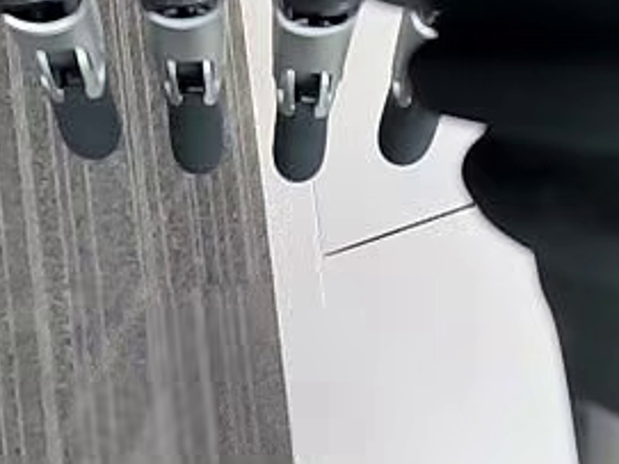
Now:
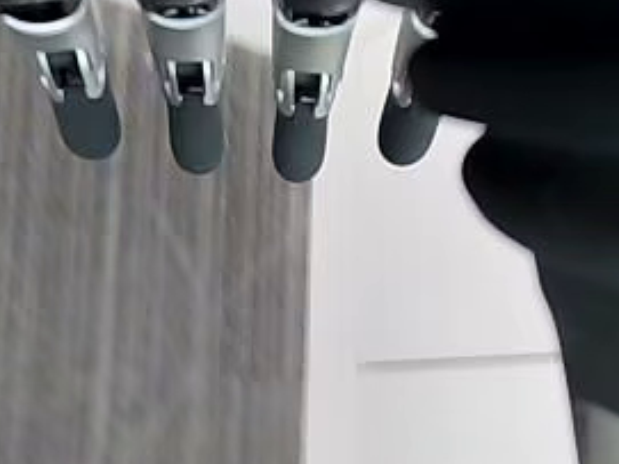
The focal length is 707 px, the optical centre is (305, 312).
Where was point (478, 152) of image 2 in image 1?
on the gripper
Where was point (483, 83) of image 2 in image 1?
on the gripper
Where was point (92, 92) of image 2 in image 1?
on the gripper
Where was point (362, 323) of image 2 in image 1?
[323, 208]
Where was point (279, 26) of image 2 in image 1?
on the gripper
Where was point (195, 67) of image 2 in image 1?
on the gripper
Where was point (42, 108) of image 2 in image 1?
out of view
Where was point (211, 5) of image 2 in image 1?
on the gripper
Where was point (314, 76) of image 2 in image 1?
on the gripper
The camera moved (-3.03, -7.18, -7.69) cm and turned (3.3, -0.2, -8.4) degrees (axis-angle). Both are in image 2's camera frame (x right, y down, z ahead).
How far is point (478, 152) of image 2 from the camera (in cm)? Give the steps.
Match in image 1: it moves with the camera, so can't triangulate
Depth: about 6.4 cm
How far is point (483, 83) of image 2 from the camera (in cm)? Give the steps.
Match in image 1: it moves with the camera, so can't triangulate
Depth: about 5.6 cm
